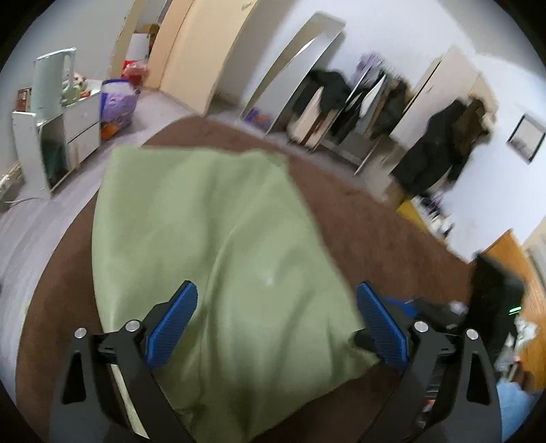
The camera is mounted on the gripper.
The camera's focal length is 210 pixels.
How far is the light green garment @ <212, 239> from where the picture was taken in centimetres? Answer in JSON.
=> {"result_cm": 19.6}
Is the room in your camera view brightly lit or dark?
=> The room is brightly lit.
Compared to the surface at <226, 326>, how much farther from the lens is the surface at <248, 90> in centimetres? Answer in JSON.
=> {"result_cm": 162.6}
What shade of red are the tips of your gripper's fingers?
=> They're blue, not red.
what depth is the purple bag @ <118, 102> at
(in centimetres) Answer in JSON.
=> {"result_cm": 70.8}
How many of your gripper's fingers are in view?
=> Two of my gripper's fingers are in view.
